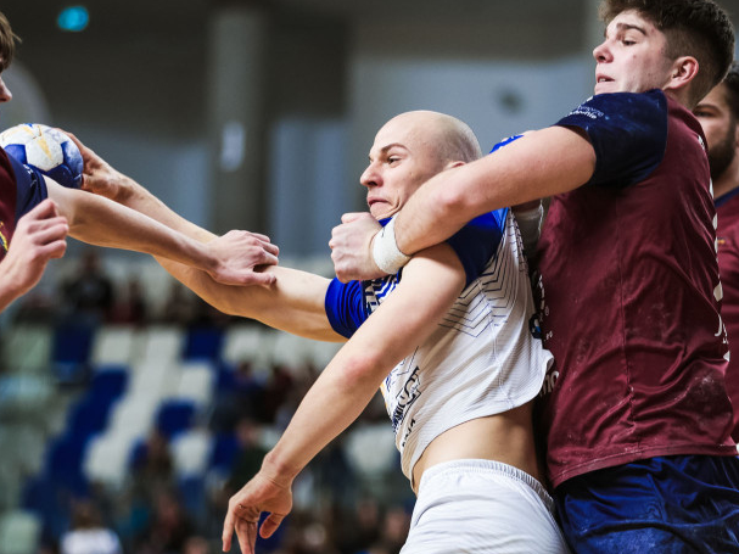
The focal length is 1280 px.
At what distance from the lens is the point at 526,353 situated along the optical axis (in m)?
3.04

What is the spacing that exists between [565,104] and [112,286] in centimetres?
726

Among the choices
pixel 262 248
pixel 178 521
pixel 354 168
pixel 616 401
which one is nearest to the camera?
pixel 616 401

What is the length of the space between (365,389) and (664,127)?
0.90 metres

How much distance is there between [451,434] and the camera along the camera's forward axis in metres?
2.96

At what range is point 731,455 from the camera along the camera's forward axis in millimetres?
2968

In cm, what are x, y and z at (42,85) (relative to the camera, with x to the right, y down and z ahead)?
(-564, -329, 2182)

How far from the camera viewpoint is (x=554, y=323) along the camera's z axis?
3041 millimetres

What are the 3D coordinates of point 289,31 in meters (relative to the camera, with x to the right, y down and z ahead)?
(-1.34, -4.10, 21.31)

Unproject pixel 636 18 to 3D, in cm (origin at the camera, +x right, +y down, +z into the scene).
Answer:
(66, -64, 320)

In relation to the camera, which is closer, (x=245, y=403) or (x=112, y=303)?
(x=245, y=403)

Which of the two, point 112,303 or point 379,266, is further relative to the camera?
point 112,303

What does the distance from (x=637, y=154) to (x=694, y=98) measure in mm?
437

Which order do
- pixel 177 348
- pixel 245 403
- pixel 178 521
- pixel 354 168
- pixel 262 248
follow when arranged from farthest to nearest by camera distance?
pixel 354 168 > pixel 177 348 > pixel 245 403 > pixel 178 521 > pixel 262 248

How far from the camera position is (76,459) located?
1330cm

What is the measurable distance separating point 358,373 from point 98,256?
1642cm

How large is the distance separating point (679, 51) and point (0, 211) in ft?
5.72

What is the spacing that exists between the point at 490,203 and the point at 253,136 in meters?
16.9

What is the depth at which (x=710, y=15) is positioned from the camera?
320cm

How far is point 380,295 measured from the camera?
3.30 m

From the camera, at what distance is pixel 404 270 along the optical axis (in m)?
2.98

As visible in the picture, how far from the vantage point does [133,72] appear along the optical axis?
22213 mm

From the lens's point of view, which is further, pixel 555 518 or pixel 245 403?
pixel 245 403
